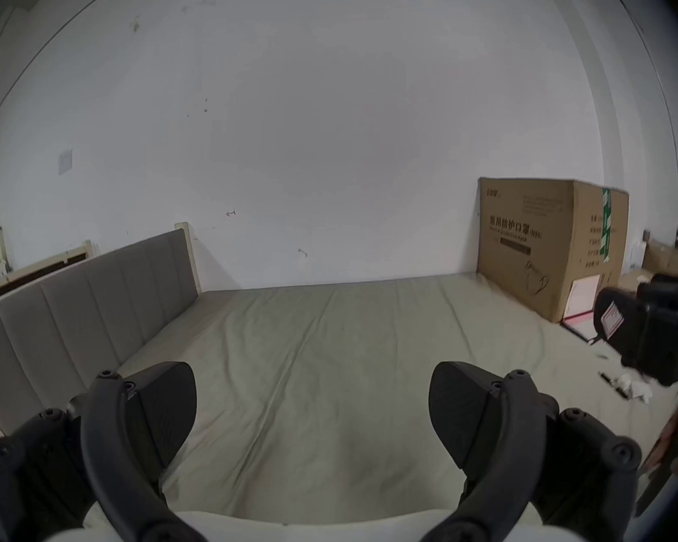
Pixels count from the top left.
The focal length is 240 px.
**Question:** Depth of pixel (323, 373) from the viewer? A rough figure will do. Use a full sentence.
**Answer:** The estimated depth of pixel (323, 373) from the camera is 0.59 metres.

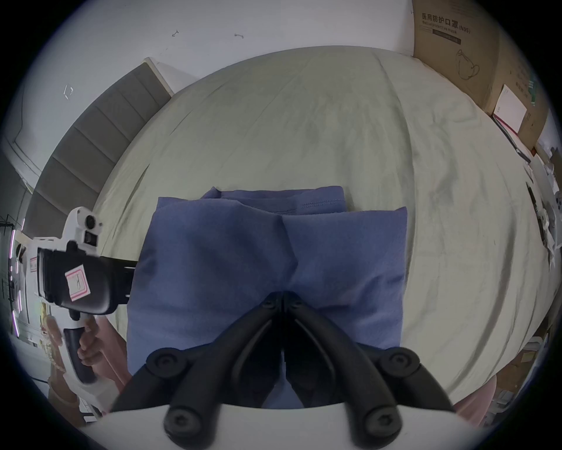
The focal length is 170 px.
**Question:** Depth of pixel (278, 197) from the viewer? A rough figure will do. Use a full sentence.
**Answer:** The estimated depth of pixel (278, 197) from the camera is 0.16 metres.

